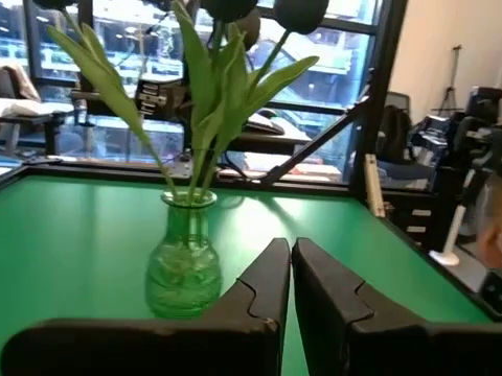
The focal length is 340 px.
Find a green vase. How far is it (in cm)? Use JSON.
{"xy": [185, 267], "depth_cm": 30.8}
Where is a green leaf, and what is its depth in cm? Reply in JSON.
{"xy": [280, 78], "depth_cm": 27.5}
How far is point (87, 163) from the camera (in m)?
0.801
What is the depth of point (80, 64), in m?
0.238
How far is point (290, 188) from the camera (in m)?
0.814
